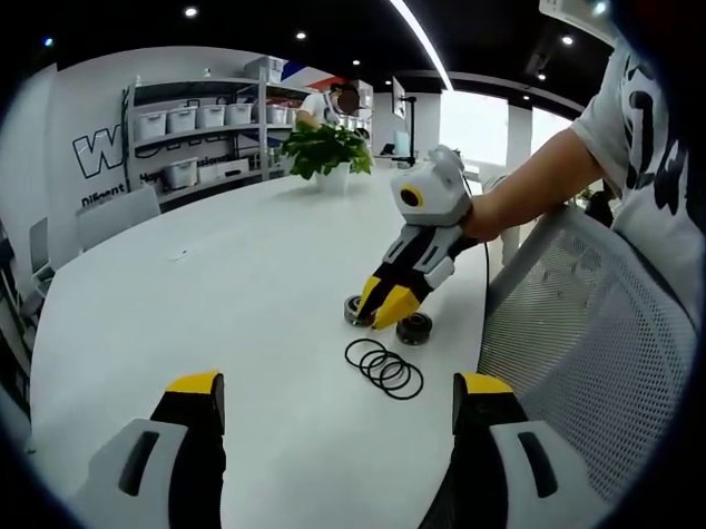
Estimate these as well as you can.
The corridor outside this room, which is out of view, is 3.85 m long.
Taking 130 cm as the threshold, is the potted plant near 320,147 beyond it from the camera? No
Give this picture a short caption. Handheld gripper working at a white table
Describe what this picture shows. A person uses a handheld gripper with yellow-tipped fingers to reach for small round parts beside black rings on a white table, with a leafy plant and storage shelves in the background.
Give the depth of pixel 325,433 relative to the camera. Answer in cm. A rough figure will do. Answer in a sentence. I'd estimate 16 cm.
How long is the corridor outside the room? The corridor is 3.85 m long.
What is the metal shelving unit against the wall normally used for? It is normally used for storing things.
